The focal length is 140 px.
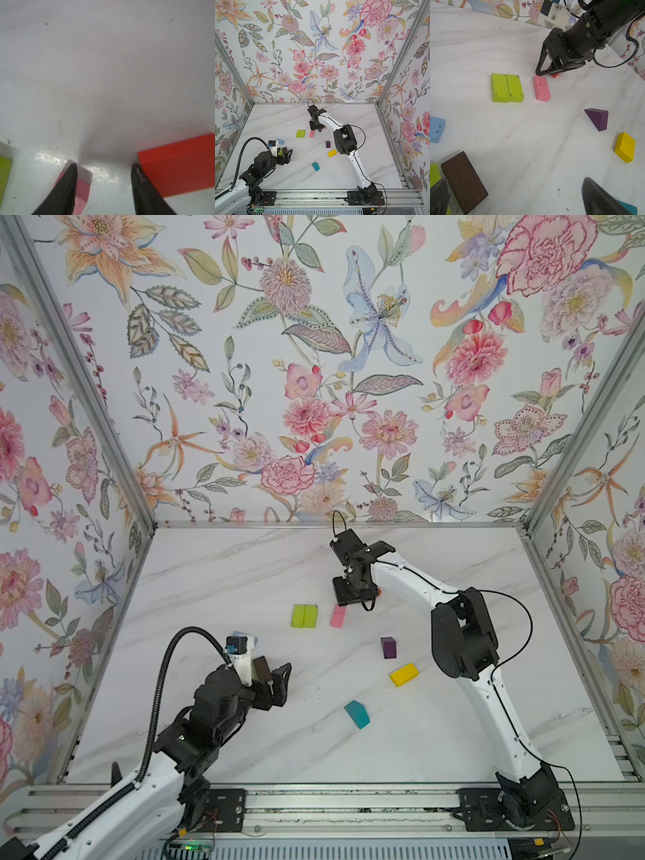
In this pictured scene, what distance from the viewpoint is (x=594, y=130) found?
0.33 meters

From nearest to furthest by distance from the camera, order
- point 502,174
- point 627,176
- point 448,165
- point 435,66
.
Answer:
point 448,165
point 502,174
point 435,66
point 627,176

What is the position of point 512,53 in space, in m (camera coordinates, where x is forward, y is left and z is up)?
(0.370, 0.070, 0.140)

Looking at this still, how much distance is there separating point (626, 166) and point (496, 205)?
0.27 metres

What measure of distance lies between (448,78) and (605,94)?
427 millimetres

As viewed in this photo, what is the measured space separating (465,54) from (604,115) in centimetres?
33.7

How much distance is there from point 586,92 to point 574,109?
93 mm

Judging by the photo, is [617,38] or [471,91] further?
[617,38]

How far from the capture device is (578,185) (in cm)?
23.1

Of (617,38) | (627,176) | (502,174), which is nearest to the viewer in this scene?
(502,174)

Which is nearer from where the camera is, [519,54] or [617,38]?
[519,54]

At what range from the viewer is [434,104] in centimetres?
19.3

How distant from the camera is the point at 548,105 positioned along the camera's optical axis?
12.23 inches

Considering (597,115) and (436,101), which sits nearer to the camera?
(436,101)

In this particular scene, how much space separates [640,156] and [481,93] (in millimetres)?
371

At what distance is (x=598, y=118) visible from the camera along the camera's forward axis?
330mm

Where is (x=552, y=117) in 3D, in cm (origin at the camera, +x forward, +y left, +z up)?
(29.4, -2.8, -2.0)

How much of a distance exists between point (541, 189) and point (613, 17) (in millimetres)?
259

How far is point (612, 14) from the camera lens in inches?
8.76

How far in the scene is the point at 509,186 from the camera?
7.14 inches

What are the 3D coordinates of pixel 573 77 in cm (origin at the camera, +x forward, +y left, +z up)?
(43.1, -10.2, 8.5)

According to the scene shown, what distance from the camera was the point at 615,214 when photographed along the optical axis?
71mm

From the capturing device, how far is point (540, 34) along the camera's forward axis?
0.52 m
